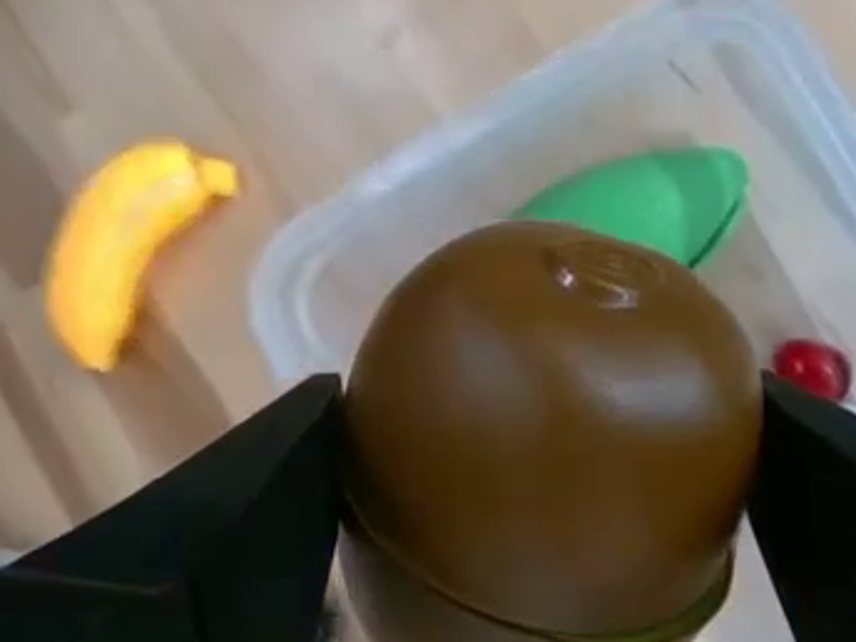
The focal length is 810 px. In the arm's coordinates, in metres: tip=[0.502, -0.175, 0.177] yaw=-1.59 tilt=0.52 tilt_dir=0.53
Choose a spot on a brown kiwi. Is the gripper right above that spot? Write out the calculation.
Brown kiwi: at (551, 466)
Where the gripper would land: (552, 406)
Gap right in the picture ~ 0.005 m
Gap up in the picture ~ -0.004 m
Picture right, in the arm's axes = (cos(yaw), sin(yaw)) = (cos(-1.59), sin(-1.59)) = (-0.019, -1.000)
Picture up, in the arm's axes = (-sin(yaw), cos(yaw)) = (1.000, -0.019)
Move = gap right * picture right + gap up * picture up = 0.005 * (-0.019, -1.000) + (-0.004) * (1.000, -0.019) = (-0.004, -0.005) m
New position = tip + move = (0.502, -0.175) + (-0.004, -0.005) = (0.498, -0.180) m
Distance to move = sqrt((-0.004)**2 + (-0.005)**2) = 0.006 m
Lined up (within 0.02 m)? 0.006 < 0.02, so yes
